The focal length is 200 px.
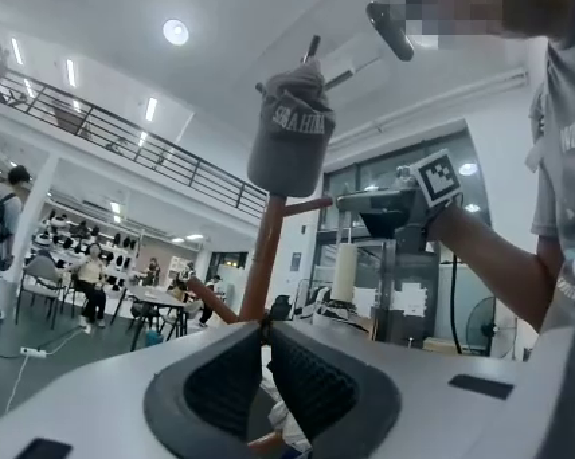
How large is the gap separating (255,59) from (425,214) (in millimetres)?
4403

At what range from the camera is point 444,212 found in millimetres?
261

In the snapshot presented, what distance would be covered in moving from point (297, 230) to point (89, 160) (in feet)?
15.058

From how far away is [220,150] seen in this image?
4.639m

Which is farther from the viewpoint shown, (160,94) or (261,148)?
(160,94)

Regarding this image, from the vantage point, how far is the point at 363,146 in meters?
4.237

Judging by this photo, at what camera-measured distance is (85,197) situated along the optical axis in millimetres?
3308

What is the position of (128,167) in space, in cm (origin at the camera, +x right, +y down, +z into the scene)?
(-284.1, -112.6, 291.6)

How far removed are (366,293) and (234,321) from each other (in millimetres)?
3808

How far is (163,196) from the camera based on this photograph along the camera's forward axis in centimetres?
344.4

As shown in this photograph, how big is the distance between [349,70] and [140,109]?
454.0 cm

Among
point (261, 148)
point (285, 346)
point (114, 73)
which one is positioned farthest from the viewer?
point (114, 73)

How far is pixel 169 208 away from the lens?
393.7 cm

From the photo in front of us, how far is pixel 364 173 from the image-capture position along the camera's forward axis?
449.0 cm

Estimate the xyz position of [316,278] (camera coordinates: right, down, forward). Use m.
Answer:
(0.649, 1.093, 4.470)

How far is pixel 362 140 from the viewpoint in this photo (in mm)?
4276

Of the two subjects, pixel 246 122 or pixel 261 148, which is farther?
pixel 246 122

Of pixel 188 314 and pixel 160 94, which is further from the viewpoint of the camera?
pixel 160 94

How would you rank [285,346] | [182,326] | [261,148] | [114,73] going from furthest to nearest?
1. [114,73]
2. [182,326]
3. [261,148]
4. [285,346]

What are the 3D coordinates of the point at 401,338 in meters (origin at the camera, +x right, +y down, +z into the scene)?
(1.841, 1.748, 2.867)

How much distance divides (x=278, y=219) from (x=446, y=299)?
3589 millimetres

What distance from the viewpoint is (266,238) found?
0.905ft

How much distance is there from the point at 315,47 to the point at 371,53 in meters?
3.882
